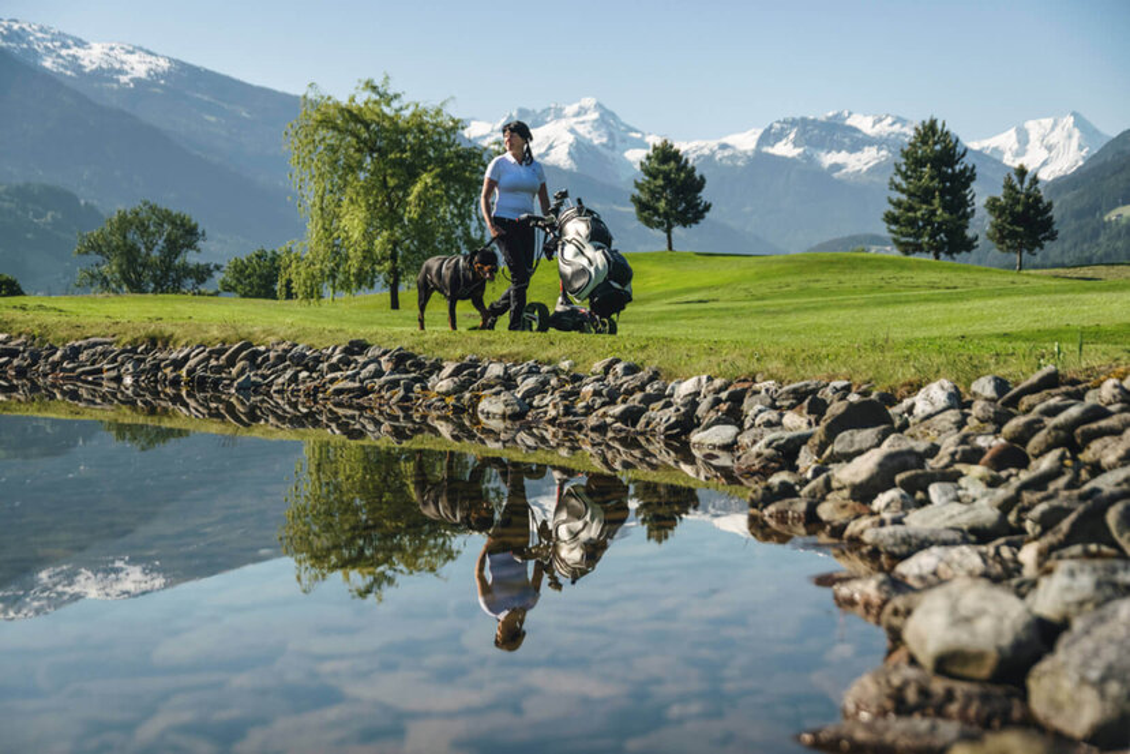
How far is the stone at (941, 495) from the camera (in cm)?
807.0
